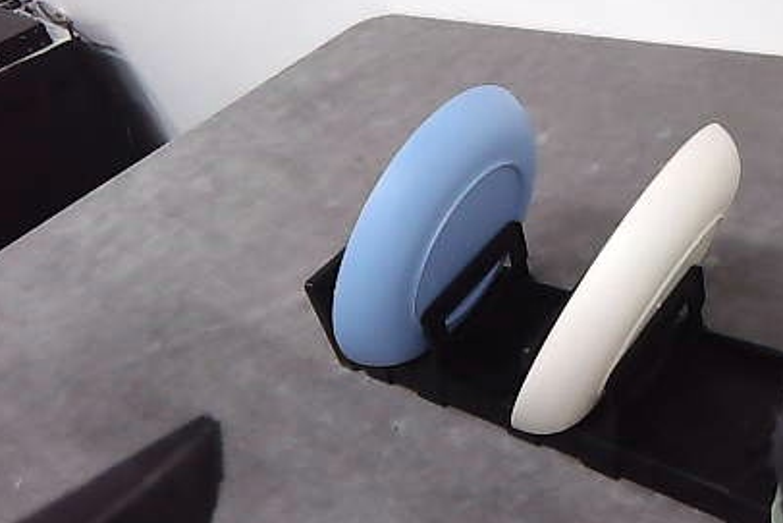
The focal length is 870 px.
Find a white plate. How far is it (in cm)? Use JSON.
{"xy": [664, 234], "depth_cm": 39.2}
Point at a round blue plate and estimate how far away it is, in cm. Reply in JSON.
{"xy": [458, 182], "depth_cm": 49.1}
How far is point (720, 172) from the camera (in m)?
0.41
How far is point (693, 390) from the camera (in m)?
0.53
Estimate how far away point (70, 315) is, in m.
0.76
